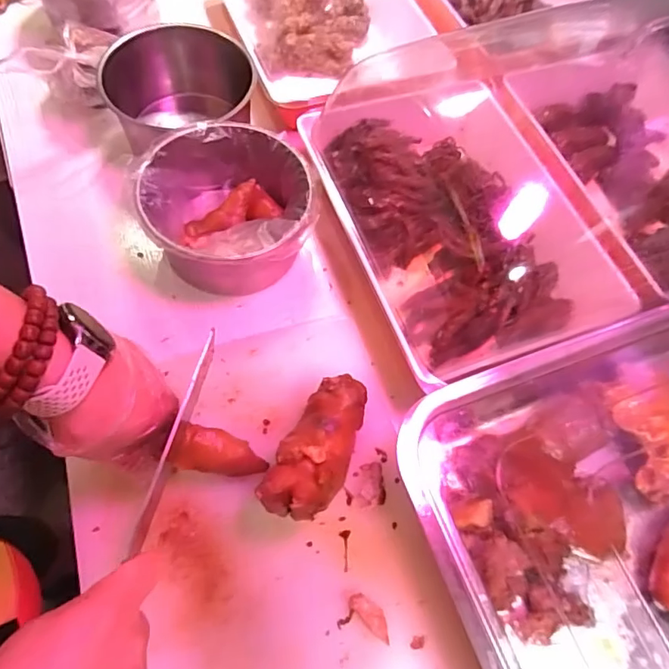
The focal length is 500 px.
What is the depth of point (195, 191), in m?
0.499
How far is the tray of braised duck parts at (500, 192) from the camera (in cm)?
57.6
